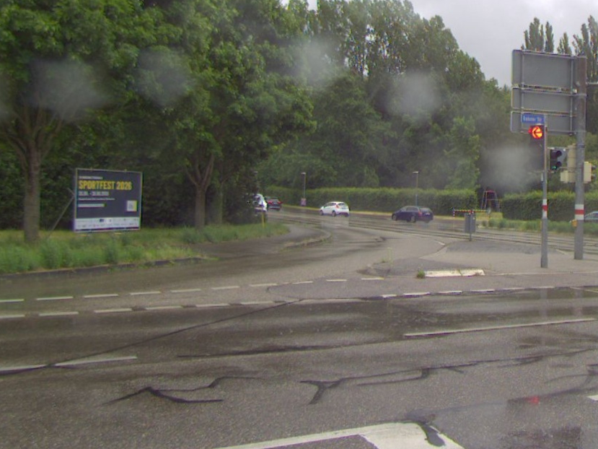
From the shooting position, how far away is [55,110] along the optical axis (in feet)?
79.0

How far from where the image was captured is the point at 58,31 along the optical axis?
1996cm

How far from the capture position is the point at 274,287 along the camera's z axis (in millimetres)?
12740

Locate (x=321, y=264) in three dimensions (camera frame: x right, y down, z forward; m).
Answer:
(0.55, 0.89, 16.68)

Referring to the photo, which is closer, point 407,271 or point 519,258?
point 407,271

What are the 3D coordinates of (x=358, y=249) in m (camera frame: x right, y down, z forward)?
(1.85, 0.73, 21.54)

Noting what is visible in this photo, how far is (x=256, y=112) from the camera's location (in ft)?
99.1

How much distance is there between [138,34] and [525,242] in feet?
44.6

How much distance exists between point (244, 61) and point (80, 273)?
14620 mm

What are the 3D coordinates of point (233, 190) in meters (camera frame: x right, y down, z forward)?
(-4.14, -2.16, 48.76)

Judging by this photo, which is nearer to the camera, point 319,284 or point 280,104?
point 319,284

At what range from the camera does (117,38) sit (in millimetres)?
21111

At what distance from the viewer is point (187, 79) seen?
2411 centimetres

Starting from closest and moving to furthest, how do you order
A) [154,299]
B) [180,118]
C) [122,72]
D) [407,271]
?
[154,299] → [407,271] → [122,72] → [180,118]

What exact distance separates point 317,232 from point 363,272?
53.3 feet

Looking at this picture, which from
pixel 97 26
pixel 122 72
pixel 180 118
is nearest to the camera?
pixel 97 26

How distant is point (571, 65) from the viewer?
20.6 metres

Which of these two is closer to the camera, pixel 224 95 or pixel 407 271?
pixel 407 271

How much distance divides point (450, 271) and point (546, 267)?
8.98ft

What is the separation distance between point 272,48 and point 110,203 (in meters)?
8.93

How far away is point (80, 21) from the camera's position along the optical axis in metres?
19.7

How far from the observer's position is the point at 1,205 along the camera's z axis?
41919 millimetres

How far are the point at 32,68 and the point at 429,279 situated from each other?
13835 mm
